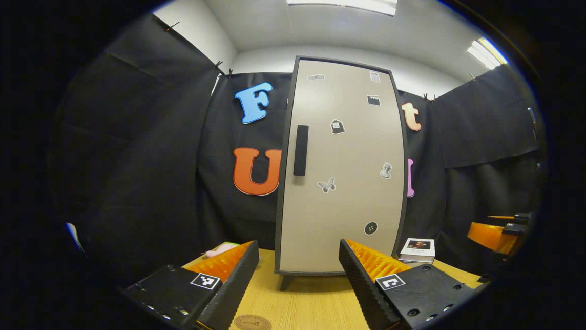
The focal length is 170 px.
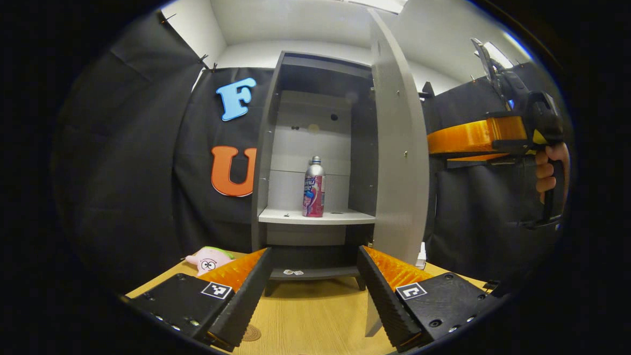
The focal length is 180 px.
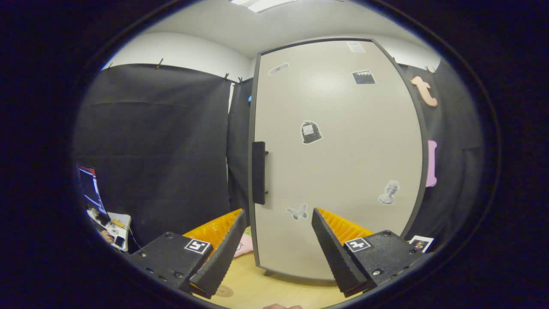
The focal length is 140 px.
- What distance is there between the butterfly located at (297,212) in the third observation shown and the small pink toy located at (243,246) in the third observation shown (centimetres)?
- approx. 52.2 cm
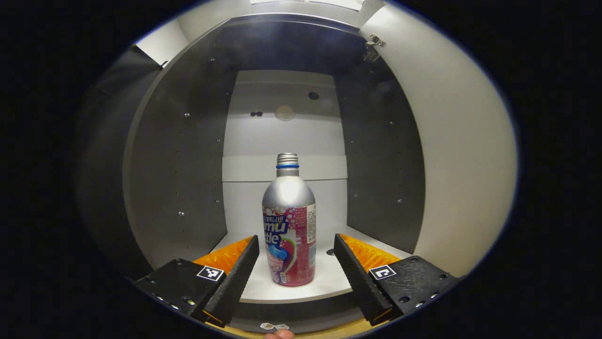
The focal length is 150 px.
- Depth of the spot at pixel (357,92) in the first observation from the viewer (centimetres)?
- approx. 45.8 cm
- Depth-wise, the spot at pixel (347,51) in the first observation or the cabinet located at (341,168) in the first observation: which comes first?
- the cabinet located at (341,168) in the first observation
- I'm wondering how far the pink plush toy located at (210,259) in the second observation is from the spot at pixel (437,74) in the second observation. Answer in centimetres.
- approx. 205.8 cm
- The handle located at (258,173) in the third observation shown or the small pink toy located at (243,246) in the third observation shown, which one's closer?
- the handle
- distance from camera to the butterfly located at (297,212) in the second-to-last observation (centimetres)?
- approx. 27.0 cm
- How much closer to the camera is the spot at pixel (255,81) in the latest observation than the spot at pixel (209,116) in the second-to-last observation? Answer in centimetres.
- 60.3 cm
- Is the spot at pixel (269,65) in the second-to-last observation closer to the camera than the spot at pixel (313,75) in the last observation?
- yes
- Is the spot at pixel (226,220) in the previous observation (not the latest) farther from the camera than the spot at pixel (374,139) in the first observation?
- no
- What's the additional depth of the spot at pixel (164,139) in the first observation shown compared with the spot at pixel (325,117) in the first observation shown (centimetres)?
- approx. 23.4 cm
